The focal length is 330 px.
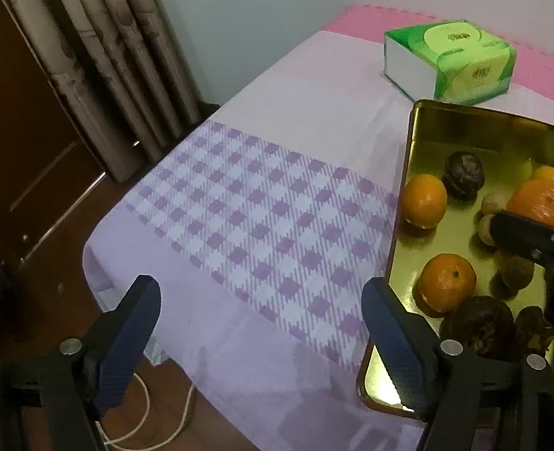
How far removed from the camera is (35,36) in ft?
1.880

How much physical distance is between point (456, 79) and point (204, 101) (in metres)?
1.041

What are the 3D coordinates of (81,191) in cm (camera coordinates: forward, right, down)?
(108.3, -74.9, -11.7)

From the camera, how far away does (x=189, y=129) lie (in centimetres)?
116.6

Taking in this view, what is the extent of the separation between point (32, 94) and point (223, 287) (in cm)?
100.0

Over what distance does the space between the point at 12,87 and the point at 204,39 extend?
2.100 ft

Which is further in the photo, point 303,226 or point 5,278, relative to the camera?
point 5,278

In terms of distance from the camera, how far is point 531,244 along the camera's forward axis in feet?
0.374

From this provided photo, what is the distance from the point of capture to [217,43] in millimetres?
828

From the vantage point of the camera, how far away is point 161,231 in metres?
0.281

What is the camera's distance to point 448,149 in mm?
266

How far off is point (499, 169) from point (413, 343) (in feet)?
0.806

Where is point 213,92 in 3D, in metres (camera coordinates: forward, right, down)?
(1.049, -0.221, -0.459)

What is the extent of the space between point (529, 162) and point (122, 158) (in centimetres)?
110.2

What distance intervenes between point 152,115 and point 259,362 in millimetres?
1025

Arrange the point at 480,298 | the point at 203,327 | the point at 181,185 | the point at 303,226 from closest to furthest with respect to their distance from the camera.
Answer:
the point at 480,298 < the point at 203,327 < the point at 303,226 < the point at 181,185

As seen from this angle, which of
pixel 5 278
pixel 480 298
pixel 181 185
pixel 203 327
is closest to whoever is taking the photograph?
pixel 480 298

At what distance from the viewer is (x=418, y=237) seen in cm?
22.9

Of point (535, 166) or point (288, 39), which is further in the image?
point (288, 39)

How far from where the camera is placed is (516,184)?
0.231 meters

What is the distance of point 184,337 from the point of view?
223mm

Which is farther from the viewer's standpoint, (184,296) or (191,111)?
(191,111)

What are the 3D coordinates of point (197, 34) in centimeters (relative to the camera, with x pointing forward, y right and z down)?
(84.5, -24.0, -57.9)
